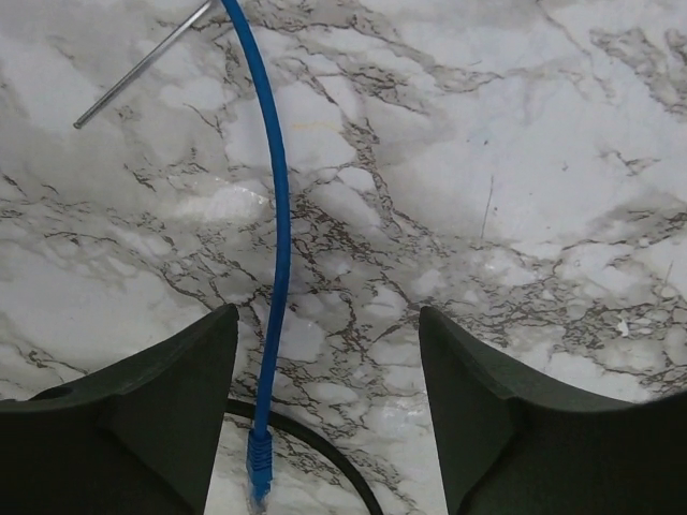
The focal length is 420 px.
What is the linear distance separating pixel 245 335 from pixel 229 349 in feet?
0.210

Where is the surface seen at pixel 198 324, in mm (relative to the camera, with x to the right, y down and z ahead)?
(-44, 18, 124)

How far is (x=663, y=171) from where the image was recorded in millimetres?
219

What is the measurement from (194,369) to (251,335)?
0.095 m

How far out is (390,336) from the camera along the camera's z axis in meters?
0.209

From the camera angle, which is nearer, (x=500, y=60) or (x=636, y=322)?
(x=500, y=60)

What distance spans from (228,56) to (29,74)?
3.30 inches

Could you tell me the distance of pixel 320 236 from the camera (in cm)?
20.0

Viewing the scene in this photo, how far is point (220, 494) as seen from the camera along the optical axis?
0.676 ft

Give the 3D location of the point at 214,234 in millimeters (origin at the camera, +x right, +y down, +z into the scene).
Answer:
(-61, -13, 194)

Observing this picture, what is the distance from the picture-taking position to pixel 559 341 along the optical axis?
221mm

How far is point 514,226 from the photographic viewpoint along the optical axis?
8.33 inches

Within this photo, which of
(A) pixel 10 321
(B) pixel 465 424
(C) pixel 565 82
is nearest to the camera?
(B) pixel 465 424

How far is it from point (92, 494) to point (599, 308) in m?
0.234

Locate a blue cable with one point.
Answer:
(281,215)

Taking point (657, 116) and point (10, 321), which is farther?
point (657, 116)

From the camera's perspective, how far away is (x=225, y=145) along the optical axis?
0.191 meters

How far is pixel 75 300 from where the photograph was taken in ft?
0.620
